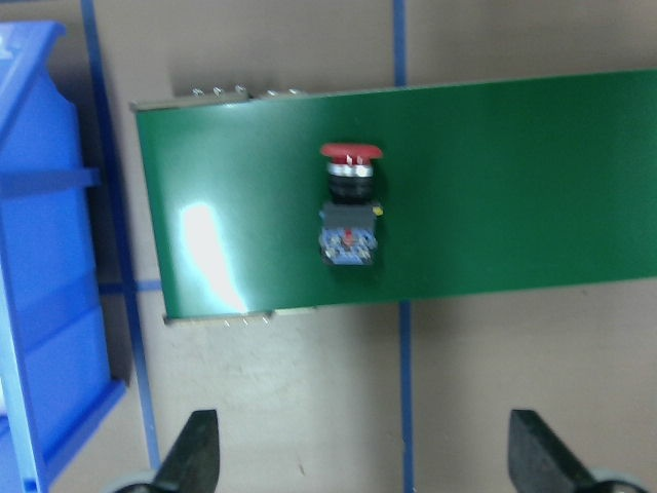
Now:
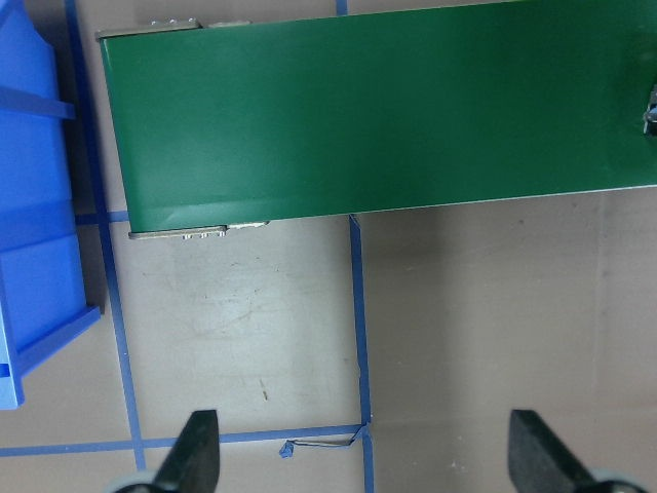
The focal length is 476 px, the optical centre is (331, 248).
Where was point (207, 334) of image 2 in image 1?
[241, 407]
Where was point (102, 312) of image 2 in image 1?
[127, 386]
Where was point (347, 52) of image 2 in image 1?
[411, 128]
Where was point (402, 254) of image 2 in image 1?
[452, 325]
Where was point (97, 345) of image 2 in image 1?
[122, 419]
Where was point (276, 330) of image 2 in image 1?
[315, 403]
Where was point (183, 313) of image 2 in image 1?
[215, 386]
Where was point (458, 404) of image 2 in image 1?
[504, 477]
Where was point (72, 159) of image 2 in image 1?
[96, 225]
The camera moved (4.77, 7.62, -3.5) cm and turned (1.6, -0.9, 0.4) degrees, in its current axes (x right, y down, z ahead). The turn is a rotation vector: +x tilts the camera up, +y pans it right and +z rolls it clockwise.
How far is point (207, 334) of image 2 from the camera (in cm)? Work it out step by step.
Same point in image 1: (241, 407)
Lens distortion: small
Corrected for the turn = (241, 407) rotated by (-1.6, 0.9, -0.4) degrees = (249, 422)
Disparity in y = 422 - 334 = 88 px
Pixels from centre = 422 - 248 = 174 px
Depth = (focal length × move down - pixels from centre × move ahead) / disparity = (476 × 7.62 - 174 × (-3.5)) / 88 = (3627.12 - (-609)) / 88 = 4236.12 / 88 = 48.1 cm
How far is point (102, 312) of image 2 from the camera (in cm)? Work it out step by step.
Same point in image 1: (127, 386)
Lens distortion: small
Corrected for the turn = (127, 386) rotated by (-1.6, 0.9, -0.4) degrees = (135, 401)
Disparity in y = 401 - 312 = 89 px
Pixels from centre = 401 - 248 = 153 px
Depth = (focal length × move down - pixels from centre × move ahead) / disparity = (476 × 7.62 - 153 × (-3.5)) / 89 = (3627.12 - (-535.5)) / 89 = 4162.62 / 89 = 46.8 cm
